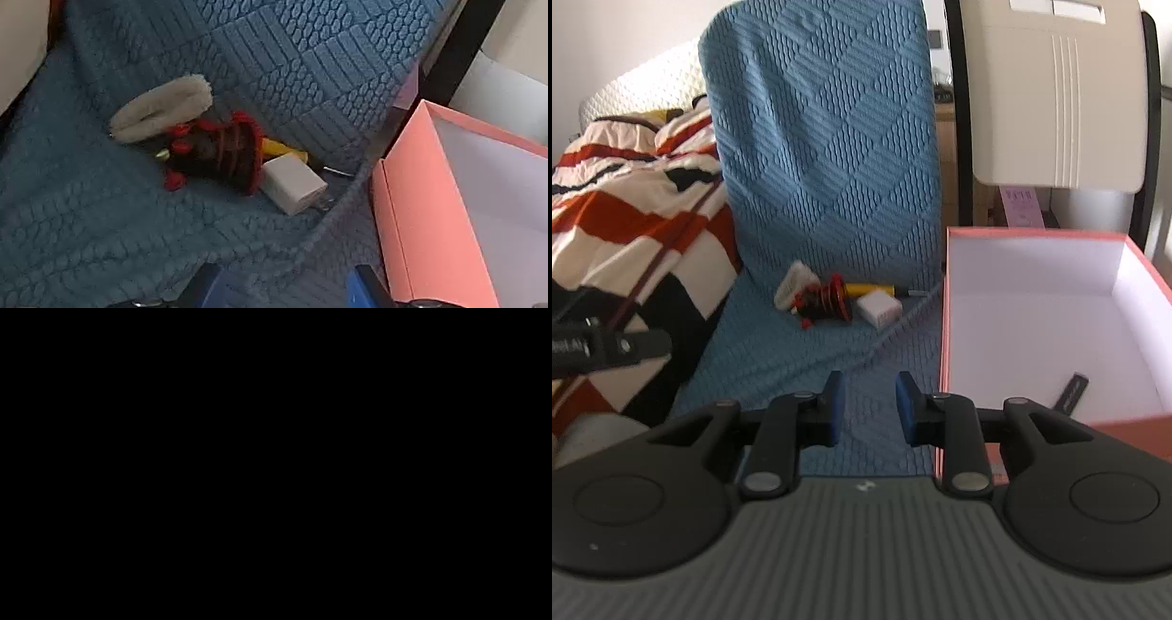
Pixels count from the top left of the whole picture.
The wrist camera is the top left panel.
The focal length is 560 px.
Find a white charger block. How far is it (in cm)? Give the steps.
Position in the image: (294, 186)
Endpoints: (274, 203), (307, 165)
Size in pixels = sqrt((307 - 274)^2 + (203 - 165)^2) = 50 px
Real size ≈ 5.5 cm
Distance = focal length * real size / size in pixels = 560 * 5.5 / 50 = 61.6 cm
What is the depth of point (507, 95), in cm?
104.5
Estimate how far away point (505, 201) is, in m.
0.681
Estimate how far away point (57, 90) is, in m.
0.512
